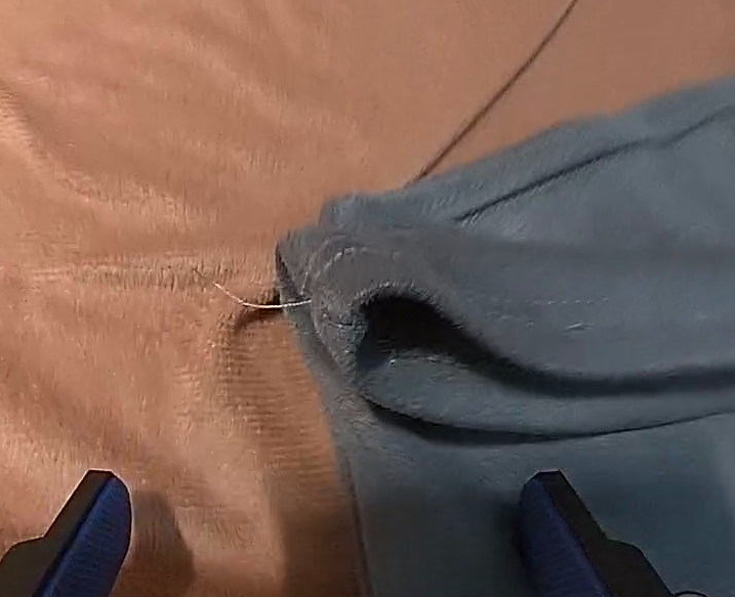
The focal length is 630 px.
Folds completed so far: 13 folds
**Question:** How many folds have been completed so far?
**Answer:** 13 folds have been completed so far.

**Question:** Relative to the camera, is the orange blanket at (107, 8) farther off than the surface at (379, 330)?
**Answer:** Yes.

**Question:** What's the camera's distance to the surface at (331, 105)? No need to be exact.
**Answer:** 170 millimetres.

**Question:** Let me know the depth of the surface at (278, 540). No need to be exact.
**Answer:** 125 millimetres.

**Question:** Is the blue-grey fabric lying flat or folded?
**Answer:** It is folded over on itself, with an open loop at its left end.

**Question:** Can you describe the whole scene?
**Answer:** A blue-grey piece of fabric with folds and stitched hems lies on the right, over a fuzzy orange-brown cloth that fills the background. A pale loose thread sticks out from the fabric's left end. Two dark gripper tips with blue pads reach in from the bottom left and bottom right.

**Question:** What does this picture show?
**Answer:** It shows a piece of blue-grey fabric lying on a soft orange-brown cloth, with the two tips of a gripper at the bottom edge.

